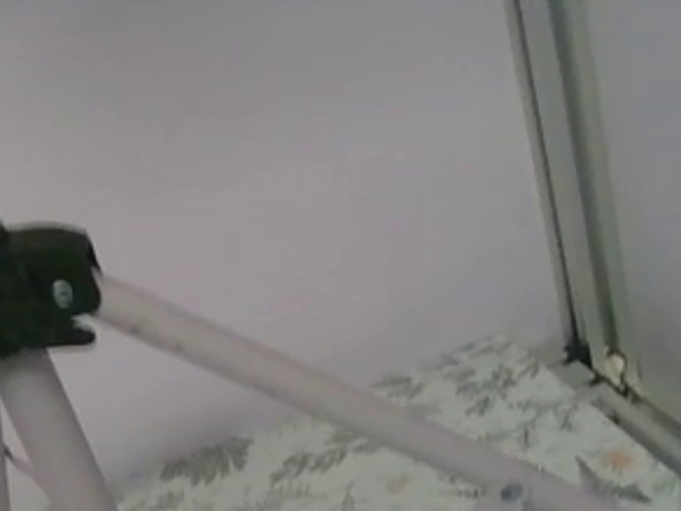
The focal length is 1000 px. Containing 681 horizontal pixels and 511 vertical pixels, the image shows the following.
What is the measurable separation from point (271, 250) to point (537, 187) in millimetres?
160

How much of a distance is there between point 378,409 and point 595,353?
0.347 metres

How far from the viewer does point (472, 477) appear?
32.3 centimetres

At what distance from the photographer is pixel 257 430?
0.613 m

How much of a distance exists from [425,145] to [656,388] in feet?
0.608

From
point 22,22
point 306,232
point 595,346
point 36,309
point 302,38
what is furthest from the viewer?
point 595,346

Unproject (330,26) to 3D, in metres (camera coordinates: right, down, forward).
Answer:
(-0.008, -0.119, 0.549)

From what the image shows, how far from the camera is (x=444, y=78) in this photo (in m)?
0.579

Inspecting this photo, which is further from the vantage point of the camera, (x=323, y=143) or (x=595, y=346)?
(x=595, y=346)

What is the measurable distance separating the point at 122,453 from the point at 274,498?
0.106 metres

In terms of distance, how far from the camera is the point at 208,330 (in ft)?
0.950

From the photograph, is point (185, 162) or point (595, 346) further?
point (595, 346)

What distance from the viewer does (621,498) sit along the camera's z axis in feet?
1.592

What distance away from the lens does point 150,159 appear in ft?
1.771

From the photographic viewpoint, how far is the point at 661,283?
557 millimetres

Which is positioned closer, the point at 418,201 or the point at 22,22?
the point at 22,22

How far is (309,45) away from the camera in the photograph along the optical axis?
1.799 ft

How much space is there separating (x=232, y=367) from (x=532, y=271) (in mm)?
375

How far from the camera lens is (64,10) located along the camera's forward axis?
1.647 feet

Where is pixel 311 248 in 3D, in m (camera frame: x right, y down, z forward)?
(-0.019, -0.003, 0.586)

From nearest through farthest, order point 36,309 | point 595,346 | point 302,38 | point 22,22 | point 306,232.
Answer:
point 36,309 → point 22,22 → point 302,38 → point 306,232 → point 595,346

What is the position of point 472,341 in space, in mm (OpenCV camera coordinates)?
(78, 54, 641)

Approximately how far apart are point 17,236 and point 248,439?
1.164ft
